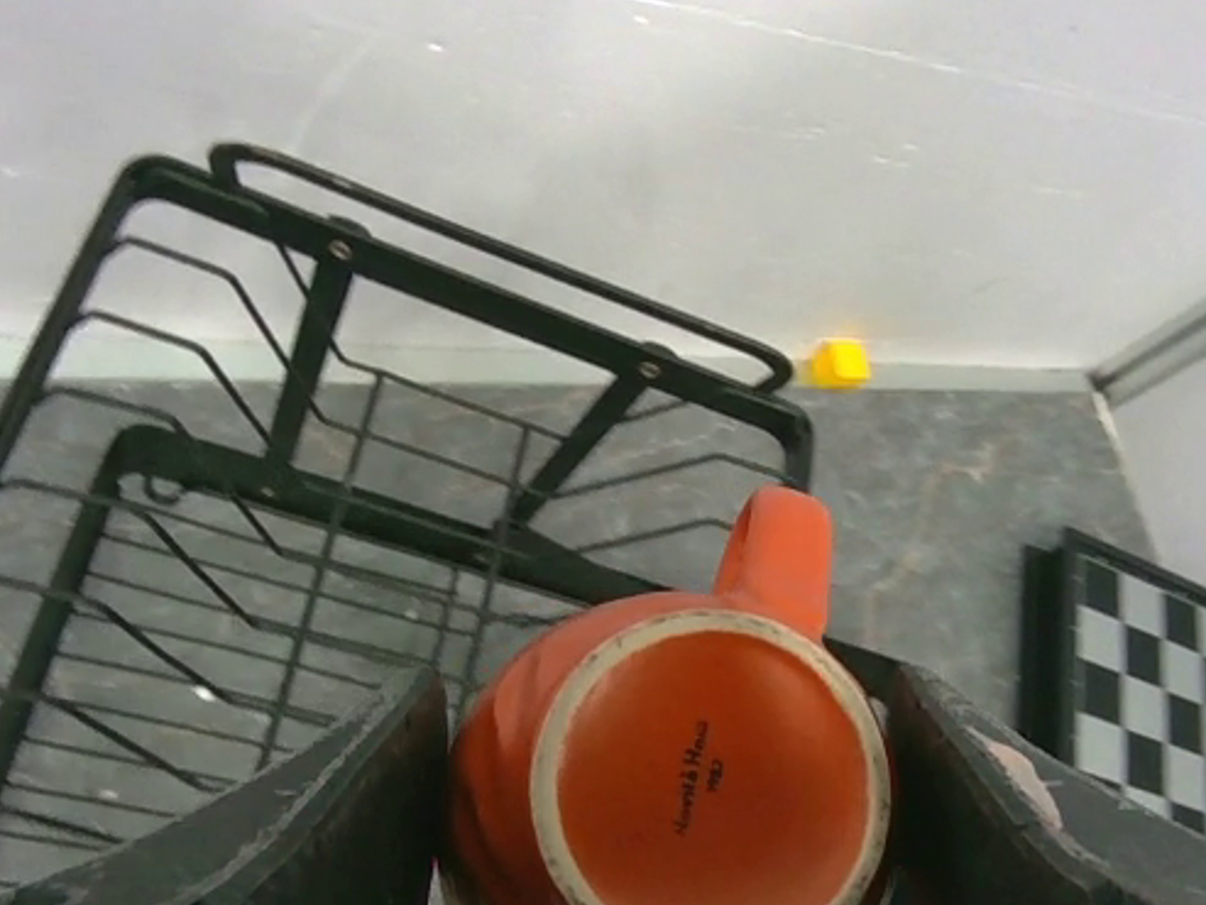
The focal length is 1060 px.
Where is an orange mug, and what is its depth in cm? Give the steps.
Location: (669, 761)
Edges: (443, 848), (881, 742)
Apparent size = sqrt((881 - 443)^2 + (848 - 742)^2) = 451 px
True size: about 5.5 cm
Depth = focal length * true size / apparent size = 1060 * 5.5 / 451 = 12.9 cm
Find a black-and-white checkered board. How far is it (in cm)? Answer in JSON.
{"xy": [1150, 634], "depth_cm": 68.0}
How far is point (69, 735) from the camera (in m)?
0.425
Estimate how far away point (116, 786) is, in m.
0.426
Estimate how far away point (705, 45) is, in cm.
41.1
